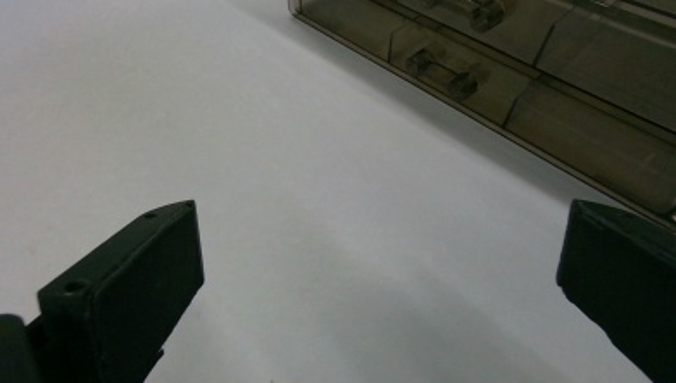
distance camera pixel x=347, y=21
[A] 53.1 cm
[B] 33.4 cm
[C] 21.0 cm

C

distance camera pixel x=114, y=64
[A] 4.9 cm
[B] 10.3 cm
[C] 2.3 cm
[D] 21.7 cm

D

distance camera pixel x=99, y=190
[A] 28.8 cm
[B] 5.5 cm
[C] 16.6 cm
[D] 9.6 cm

C

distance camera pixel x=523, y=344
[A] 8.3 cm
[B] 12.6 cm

B

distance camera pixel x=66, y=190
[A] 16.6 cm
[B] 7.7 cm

A

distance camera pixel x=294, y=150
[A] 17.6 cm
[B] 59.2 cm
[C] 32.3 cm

A

